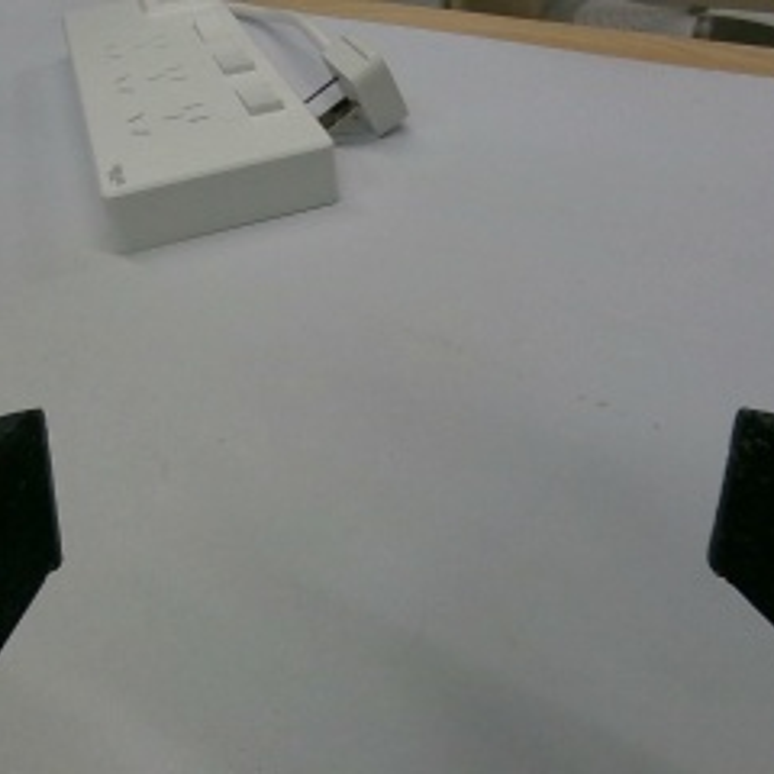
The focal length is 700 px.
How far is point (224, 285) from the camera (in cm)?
24.0
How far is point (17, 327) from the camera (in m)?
0.232
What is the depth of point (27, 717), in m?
0.142
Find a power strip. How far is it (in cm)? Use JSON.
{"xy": [211, 146], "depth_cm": 25.7}
